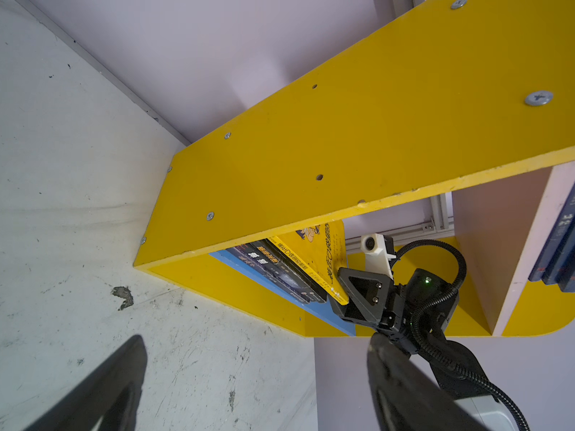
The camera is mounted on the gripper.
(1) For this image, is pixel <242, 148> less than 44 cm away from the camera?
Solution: Yes.
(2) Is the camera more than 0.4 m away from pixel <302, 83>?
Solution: No.
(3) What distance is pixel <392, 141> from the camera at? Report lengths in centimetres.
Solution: The depth is 18.9 cm.
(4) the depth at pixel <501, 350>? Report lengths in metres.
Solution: The camera is 0.592 m from pixel <501, 350>.
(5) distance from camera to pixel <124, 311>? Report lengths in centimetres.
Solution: Looks like 28.8 cm.
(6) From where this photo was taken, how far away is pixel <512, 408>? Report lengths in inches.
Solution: Maybe 13.1 in.
